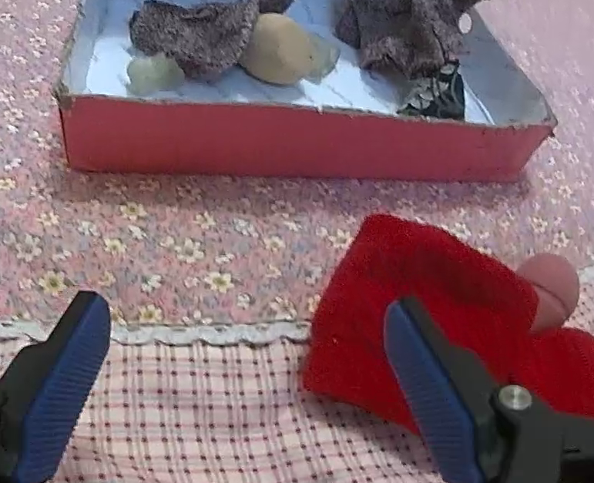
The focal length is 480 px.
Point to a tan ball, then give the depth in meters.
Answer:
(280, 46), 0.256 meters

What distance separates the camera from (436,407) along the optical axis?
87mm

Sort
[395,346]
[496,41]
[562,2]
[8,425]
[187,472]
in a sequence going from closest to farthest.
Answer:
[8,425] < [395,346] < [187,472] < [496,41] < [562,2]

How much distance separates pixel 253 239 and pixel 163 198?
0.153ft

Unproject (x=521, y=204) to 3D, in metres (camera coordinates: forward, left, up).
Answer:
(0.276, -0.143, 0.019)

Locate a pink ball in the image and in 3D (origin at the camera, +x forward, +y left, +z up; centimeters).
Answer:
[553, 278], at (20.6, -12.5, -2.1)

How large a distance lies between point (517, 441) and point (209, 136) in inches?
7.09

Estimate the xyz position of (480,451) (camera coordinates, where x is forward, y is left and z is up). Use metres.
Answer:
(0.070, -0.031, -0.036)

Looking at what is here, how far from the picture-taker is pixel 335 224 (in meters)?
0.23

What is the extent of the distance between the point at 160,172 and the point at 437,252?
0.441ft

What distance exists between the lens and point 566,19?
0.62m

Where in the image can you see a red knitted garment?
(426, 297)

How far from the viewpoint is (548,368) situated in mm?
177

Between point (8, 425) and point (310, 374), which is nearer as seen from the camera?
point (8, 425)

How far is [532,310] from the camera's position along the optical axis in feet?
0.60

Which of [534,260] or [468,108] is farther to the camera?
[468,108]

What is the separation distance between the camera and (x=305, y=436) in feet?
0.55

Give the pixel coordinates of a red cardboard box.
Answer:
(303, 147)

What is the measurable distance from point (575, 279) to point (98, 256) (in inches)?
8.96

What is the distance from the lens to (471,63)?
332mm

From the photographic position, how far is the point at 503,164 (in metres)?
0.27
